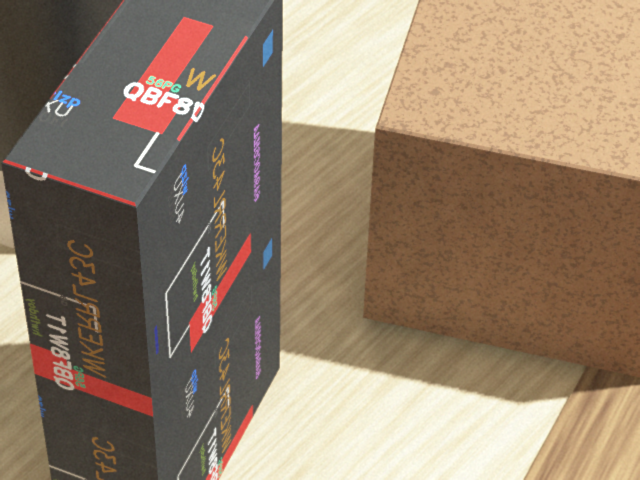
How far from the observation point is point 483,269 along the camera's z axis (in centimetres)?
59.3

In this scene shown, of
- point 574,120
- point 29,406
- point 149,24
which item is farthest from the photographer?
point 29,406

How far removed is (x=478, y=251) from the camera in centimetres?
58.7

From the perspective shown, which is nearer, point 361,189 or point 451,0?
point 451,0

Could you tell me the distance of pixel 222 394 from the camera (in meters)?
0.56

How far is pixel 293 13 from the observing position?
73.5cm

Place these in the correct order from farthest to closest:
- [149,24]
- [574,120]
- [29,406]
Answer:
[29,406], [574,120], [149,24]

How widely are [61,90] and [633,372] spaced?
0.799 ft

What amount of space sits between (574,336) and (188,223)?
181 millimetres

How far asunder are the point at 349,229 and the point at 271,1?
0.610ft

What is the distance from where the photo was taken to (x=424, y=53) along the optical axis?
22.82 inches

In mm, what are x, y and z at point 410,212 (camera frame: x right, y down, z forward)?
(29, -9, 582)

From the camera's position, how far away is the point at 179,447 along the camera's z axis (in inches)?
20.92

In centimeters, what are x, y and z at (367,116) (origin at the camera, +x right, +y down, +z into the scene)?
(1.8, -4.7, 69.7)

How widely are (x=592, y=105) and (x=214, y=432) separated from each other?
6.11 inches

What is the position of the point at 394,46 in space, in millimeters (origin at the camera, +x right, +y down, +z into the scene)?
(30, -77, 724)

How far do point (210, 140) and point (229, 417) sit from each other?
13.1 cm

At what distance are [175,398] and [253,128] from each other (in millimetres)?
79

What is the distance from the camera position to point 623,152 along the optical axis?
1.813 ft

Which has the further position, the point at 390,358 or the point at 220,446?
the point at 390,358

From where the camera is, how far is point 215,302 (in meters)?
0.52

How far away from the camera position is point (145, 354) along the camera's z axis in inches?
18.81
